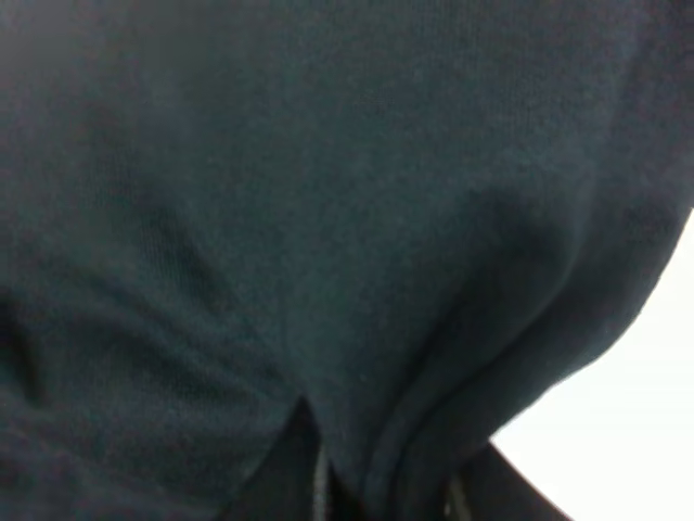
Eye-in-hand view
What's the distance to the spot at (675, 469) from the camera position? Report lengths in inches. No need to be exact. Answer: Looks like 12 inches.
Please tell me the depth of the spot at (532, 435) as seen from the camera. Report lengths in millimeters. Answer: I'd say 282 millimeters.
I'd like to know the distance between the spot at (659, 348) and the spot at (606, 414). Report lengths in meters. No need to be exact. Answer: Close to 0.04 meters.
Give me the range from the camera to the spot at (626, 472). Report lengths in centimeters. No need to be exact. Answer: I'd estimate 31 centimeters.
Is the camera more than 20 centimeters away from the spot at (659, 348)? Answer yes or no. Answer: yes
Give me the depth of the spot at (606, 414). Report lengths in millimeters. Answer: Maybe 297 millimeters.
